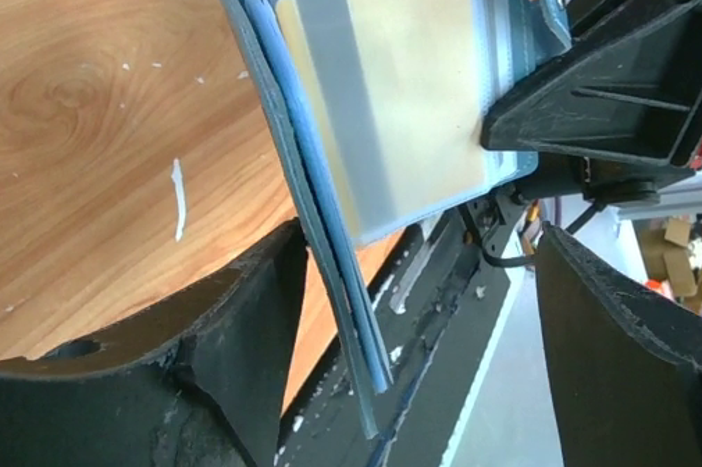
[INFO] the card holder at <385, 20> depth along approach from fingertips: 5.5 centimetres
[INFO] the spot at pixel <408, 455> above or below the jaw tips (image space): below
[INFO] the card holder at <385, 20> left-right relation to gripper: left
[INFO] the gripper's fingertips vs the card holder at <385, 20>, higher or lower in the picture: lower
